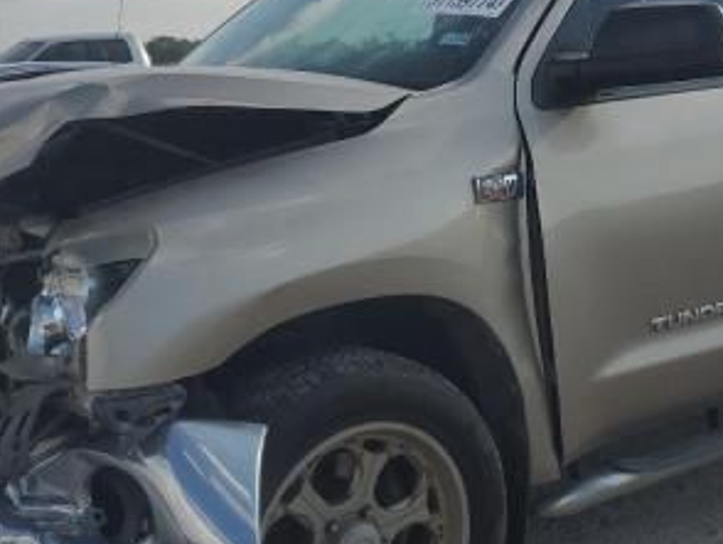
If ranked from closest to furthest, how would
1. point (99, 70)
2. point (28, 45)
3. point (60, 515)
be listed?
1. point (60, 515)
2. point (99, 70)
3. point (28, 45)

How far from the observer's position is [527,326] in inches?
125

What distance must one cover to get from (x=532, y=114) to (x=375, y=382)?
84 cm

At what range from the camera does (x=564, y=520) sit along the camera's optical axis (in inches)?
162

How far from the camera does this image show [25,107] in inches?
105

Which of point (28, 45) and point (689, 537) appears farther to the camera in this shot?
point (28, 45)

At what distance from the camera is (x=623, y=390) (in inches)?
133

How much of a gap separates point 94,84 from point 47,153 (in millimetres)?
175

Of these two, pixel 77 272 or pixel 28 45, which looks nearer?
pixel 77 272

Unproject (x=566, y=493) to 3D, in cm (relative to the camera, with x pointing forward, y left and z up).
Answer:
(332, -54, -59)

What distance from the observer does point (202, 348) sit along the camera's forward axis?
264 cm

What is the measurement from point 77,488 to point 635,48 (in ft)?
5.37

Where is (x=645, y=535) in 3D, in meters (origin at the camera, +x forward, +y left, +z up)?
(3.96, -0.90, -0.84)

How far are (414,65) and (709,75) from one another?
78 centimetres

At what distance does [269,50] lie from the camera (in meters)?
3.89

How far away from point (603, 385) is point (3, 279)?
1.52 meters

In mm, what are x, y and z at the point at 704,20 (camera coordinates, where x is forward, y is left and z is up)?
(3025, -842, 618)

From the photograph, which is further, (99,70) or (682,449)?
(682,449)

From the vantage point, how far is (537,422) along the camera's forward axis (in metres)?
3.23

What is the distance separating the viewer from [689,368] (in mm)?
3500

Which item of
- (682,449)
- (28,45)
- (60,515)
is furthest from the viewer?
(28,45)

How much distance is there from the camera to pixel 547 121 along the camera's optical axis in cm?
320

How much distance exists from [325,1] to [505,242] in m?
1.29
